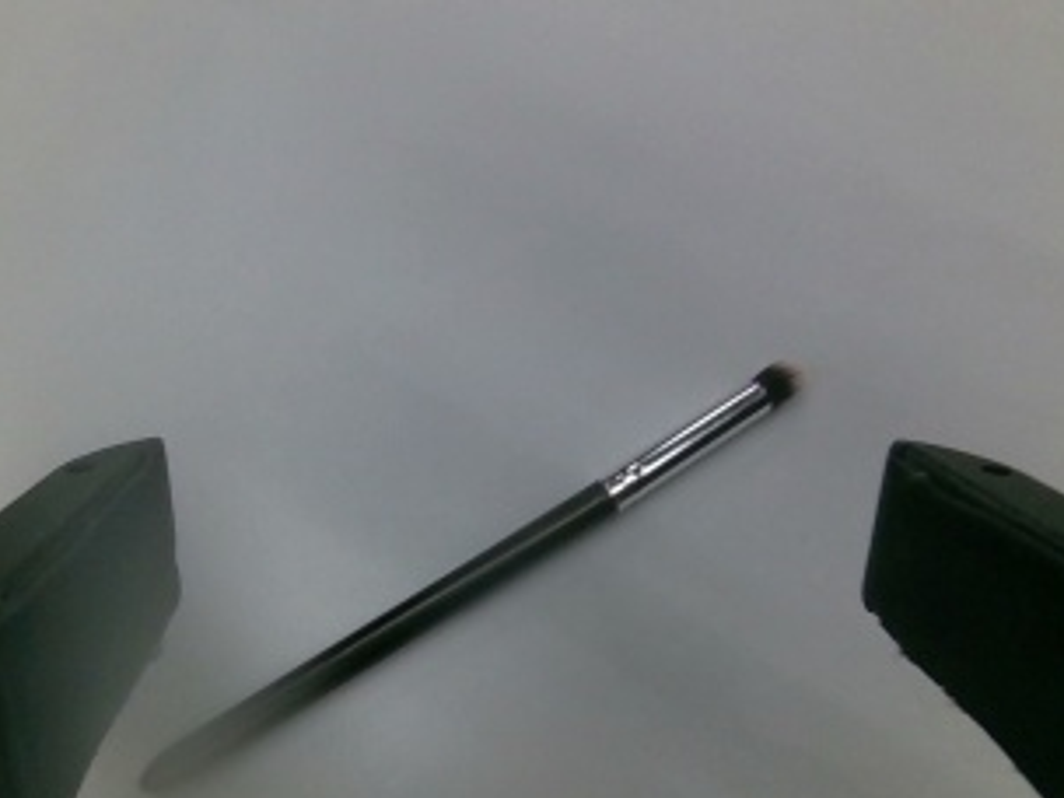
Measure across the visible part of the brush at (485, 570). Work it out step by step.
Actual size ≈ 15.4 cm
Edges: (148, 784), (795, 375)
Size in the image = sqrt((795 - 148)^2 + (784 - 375)^2) = 765 px
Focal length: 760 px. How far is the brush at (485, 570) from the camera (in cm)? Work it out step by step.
Depth = focal length * actual size / size in the image = 760 * 15.4 / 765 = 15.3 cm
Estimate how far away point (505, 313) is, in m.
0.17
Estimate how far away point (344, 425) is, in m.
0.17
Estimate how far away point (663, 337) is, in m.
0.17
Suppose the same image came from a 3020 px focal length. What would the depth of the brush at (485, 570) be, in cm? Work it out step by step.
Depth = focal length * actual size / size in the image = 3020 * 15.4 / 765 = 60.8 cm
